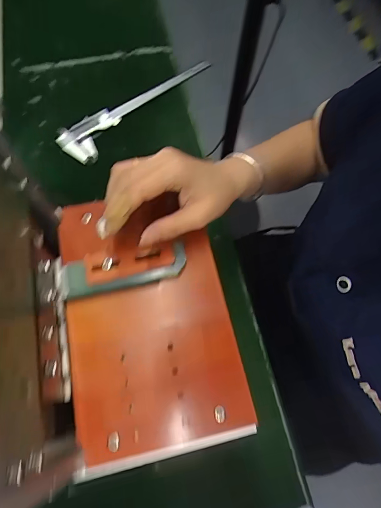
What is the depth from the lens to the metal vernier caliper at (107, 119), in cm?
51.7
